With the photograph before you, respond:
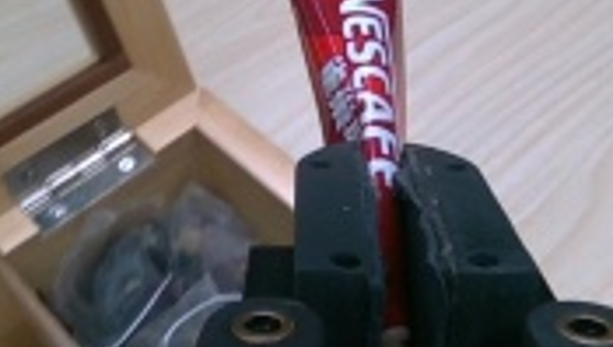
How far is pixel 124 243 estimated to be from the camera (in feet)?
0.724

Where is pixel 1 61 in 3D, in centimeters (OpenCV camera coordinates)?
(-14.3, -5.2, 35.7)

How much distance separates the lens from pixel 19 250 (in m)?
0.207

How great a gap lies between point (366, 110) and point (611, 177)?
0.775 ft

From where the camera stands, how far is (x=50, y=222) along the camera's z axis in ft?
0.696

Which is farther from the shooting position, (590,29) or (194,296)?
(590,29)

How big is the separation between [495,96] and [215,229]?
17.6cm

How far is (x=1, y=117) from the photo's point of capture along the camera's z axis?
21.3 cm

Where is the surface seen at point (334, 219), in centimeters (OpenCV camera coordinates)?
(0.3, 0.5, 8.7)

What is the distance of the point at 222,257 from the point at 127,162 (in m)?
0.042

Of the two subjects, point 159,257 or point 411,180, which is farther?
point 159,257

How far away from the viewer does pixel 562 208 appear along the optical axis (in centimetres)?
30.6

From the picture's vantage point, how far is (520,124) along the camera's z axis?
1.099 feet

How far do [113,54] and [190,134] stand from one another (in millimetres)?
33

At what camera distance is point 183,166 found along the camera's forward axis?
0.770 ft

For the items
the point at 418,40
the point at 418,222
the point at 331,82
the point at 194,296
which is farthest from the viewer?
the point at 418,40

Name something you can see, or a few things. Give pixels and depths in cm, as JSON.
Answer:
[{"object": "open wooden compartment box", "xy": [99, 127], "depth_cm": 22.6}]

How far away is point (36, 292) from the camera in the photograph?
21.3 centimetres
